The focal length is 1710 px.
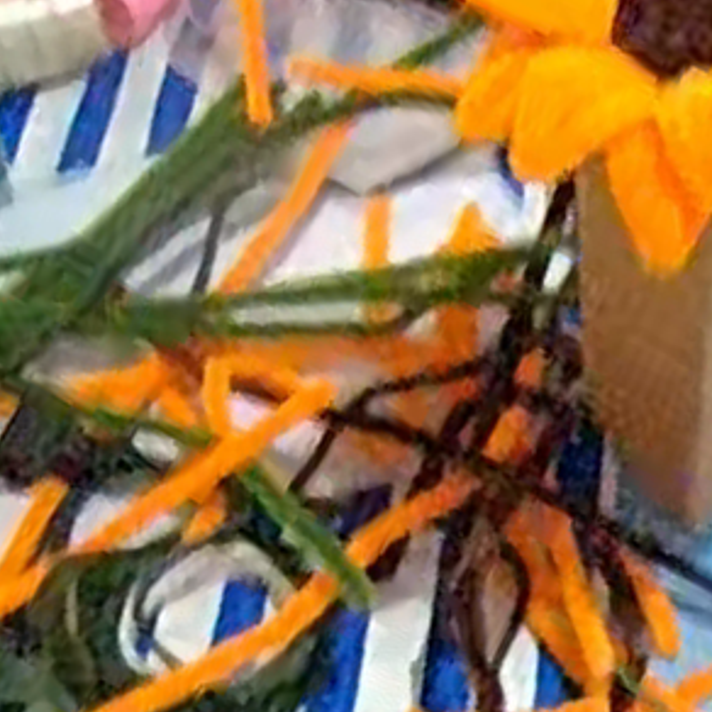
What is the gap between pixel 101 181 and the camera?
0.606 metres

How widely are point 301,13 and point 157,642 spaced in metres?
0.256

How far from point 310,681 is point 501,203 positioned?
0.634 ft

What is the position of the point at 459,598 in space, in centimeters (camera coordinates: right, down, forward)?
(2.9, 6.7, 46.9)

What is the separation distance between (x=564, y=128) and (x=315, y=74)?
28.7 cm

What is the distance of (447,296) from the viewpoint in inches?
20.67

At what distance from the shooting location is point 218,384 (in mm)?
504

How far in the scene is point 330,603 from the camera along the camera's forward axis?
0.458m

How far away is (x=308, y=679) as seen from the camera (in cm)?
45.8

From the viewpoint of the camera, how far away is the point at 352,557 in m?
0.464

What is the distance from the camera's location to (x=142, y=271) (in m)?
0.555

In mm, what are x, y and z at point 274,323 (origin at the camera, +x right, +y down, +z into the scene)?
(-25, -10, 525)

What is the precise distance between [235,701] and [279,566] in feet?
0.144

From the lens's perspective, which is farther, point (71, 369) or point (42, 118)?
point (42, 118)

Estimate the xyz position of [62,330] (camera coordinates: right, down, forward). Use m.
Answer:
(-0.091, -0.008, 0.539)

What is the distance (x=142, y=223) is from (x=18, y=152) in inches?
2.99

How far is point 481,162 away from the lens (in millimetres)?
578

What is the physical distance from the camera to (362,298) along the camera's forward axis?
0.531 m

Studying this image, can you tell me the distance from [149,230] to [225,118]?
1.85 inches
